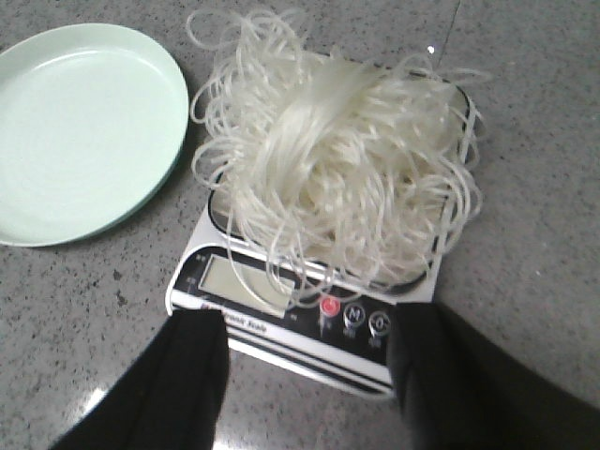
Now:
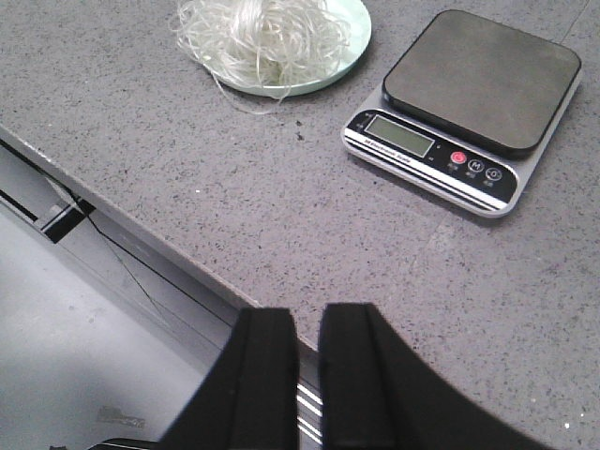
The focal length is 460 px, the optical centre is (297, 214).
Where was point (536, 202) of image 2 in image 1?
hidden
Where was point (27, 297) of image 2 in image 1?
out of view
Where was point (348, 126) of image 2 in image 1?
[175, 284]
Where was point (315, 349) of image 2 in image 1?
out of view
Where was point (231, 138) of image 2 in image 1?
[26, 327]
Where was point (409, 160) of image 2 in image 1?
[264, 328]
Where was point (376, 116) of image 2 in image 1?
[211, 258]
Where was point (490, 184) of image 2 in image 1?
[379, 343]
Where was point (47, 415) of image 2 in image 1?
out of view
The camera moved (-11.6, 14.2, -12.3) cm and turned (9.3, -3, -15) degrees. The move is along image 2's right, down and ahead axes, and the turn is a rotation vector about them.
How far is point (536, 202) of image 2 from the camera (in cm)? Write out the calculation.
In image 1: hidden, so can't triangulate
Estimated depth ≈ 36.9 cm
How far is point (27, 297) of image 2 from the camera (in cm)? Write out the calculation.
In image 1: out of view, so can't triangulate
Estimated depth ≈ 127.1 cm
